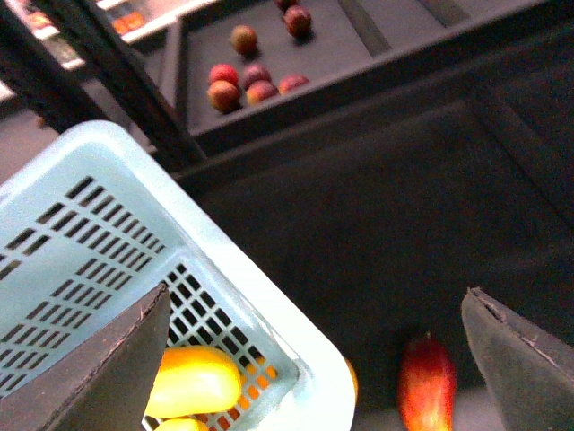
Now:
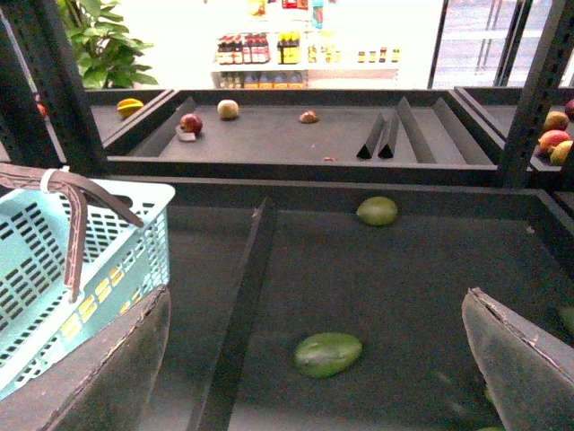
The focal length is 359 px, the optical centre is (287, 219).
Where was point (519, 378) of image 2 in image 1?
on the gripper
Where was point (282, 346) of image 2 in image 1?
hidden
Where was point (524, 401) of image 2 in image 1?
on the gripper
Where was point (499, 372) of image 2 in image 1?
on the gripper
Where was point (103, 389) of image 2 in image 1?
on the gripper
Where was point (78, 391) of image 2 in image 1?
on the gripper
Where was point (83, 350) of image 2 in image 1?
on the gripper
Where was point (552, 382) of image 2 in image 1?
on the gripper
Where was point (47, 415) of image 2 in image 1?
on the gripper
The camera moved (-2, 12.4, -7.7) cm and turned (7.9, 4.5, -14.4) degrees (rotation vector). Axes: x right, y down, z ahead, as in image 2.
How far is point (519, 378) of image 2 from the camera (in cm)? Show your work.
In image 1: it moves with the camera, so can't triangulate
Depth by eye ~ 7.9 cm
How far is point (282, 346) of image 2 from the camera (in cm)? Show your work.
In image 1: hidden, so can't triangulate
Depth by eye ~ 57.2 cm
